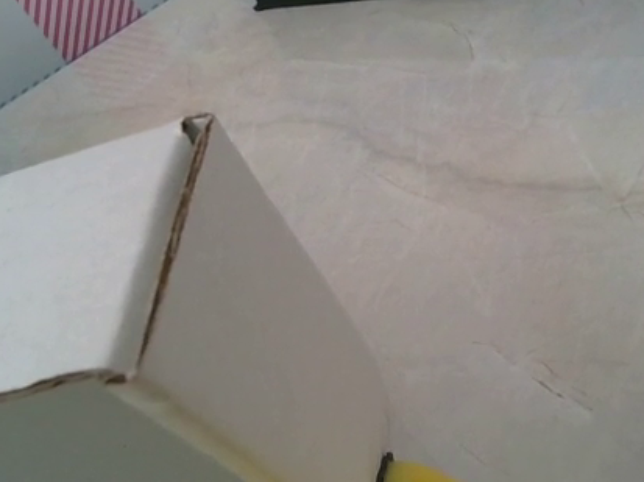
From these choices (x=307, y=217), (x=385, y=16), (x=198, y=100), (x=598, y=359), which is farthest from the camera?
(x=198, y=100)

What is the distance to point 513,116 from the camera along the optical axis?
0.803ft

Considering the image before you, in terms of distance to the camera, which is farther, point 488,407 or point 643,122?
point 643,122

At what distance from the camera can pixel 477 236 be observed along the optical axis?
0.686 ft

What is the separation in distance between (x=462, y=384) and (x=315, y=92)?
19.9cm

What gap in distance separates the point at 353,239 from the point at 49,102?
371 millimetres

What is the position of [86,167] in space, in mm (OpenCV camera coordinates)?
(-27, -8, 72)

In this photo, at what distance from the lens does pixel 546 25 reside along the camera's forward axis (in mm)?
279

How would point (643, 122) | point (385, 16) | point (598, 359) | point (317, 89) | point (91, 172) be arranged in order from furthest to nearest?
point (385, 16) > point (317, 89) > point (643, 122) > point (598, 359) > point (91, 172)

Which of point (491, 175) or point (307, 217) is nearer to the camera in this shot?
point (491, 175)

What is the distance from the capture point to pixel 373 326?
0.202 meters

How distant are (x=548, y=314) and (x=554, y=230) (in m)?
0.034

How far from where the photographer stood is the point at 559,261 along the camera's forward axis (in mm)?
188

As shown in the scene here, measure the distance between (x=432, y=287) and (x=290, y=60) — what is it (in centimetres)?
21.2

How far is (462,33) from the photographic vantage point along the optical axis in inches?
12.03

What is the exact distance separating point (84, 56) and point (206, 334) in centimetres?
54.6

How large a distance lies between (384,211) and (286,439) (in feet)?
0.580

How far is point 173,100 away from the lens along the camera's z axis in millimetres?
398

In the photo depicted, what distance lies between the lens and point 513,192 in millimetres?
216

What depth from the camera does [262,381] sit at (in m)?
0.068

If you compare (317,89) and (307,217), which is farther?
(317,89)

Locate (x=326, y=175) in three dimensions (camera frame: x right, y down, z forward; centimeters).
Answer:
(0.2, -2.9, 27.2)

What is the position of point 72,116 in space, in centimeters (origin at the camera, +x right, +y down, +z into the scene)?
(-18.2, -9.1, 45.9)
